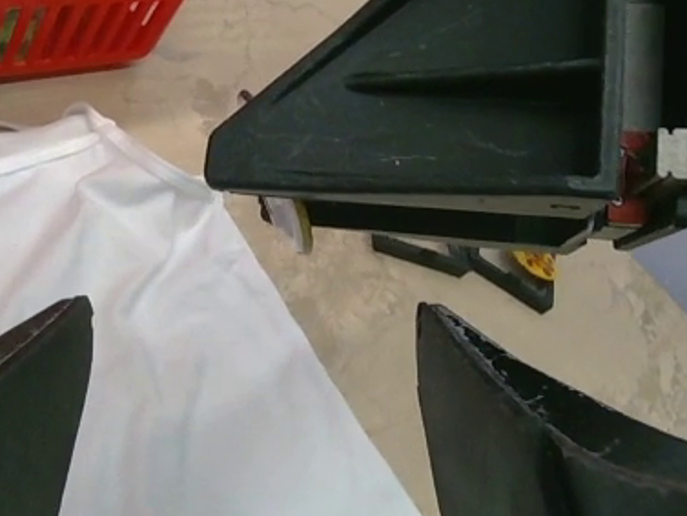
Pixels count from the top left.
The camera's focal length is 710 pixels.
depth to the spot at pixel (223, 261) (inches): 14.7
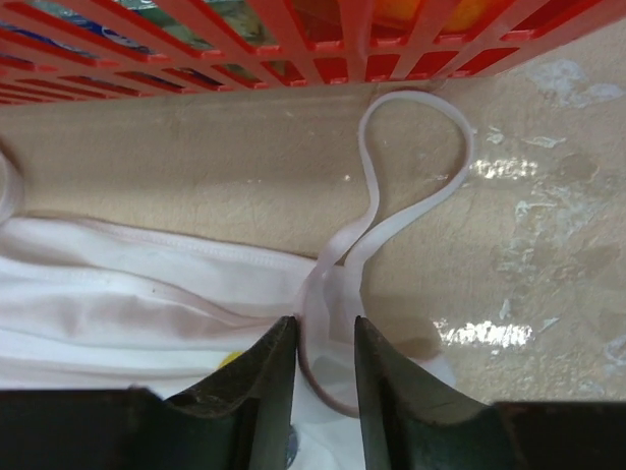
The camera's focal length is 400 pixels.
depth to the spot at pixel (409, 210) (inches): 6.3
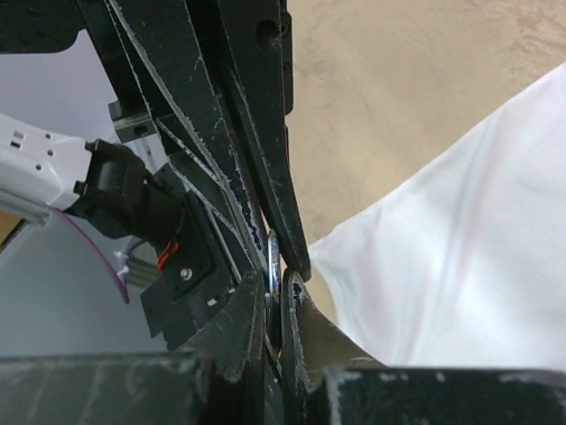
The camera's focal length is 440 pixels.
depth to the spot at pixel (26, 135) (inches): 15.9
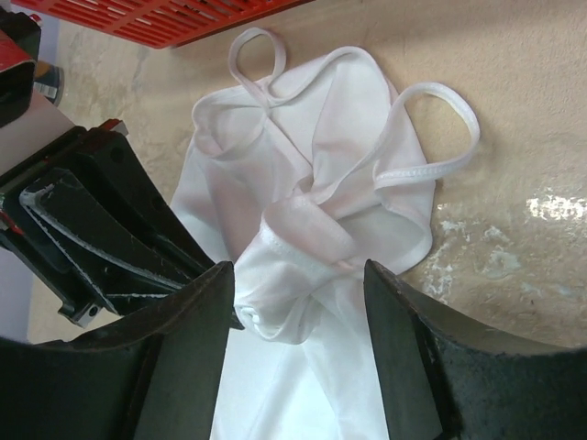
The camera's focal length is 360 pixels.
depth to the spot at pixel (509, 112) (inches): 6.7
